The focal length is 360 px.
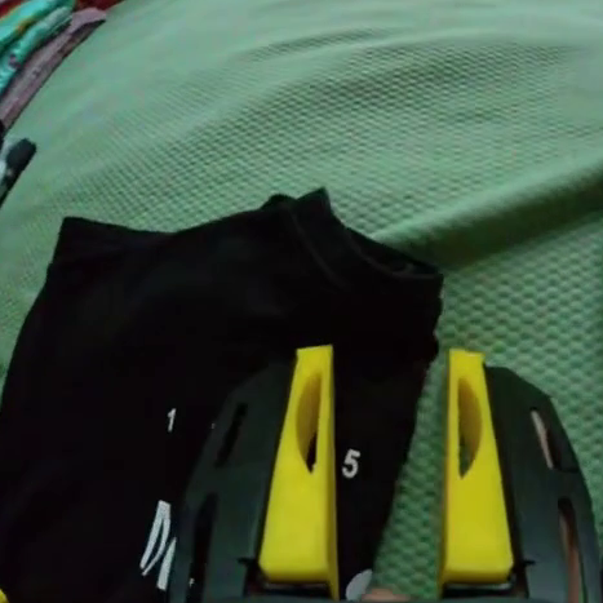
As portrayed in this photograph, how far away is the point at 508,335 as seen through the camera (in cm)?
17.4

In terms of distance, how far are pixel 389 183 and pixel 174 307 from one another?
16.3 centimetres

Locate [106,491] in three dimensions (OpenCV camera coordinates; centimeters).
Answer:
(-13.9, 11.8, 21.1)

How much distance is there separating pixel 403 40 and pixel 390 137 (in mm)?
152

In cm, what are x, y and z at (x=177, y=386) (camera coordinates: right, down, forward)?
(-7.8, 4.9, 21.8)

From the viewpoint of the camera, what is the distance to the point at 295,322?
0.661 feet

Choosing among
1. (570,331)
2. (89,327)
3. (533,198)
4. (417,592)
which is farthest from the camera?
(89,327)

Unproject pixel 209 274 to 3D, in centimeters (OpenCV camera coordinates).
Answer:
(-5.7, -1.8, 22.8)

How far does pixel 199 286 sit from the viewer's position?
0.228m

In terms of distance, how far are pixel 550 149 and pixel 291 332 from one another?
0.757ft

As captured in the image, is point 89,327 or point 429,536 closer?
point 429,536

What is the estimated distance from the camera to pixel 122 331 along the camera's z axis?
0.784ft

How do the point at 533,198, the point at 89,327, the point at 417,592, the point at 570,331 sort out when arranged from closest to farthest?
1. the point at 417,592
2. the point at 570,331
3. the point at 533,198
4. the point at 89,327

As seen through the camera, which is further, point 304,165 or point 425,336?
point 304,165

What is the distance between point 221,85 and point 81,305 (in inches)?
10.20

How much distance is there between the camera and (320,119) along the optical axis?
296mm

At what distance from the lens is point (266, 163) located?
11.44 inches

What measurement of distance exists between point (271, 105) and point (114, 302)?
21.5 cm

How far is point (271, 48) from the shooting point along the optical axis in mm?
377

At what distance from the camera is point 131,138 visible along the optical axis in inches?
14.64

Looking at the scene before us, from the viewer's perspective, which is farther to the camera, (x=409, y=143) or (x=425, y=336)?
(x=409, y=143)

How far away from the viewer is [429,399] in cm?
17.5

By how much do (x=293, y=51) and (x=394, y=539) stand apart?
17.74 inches
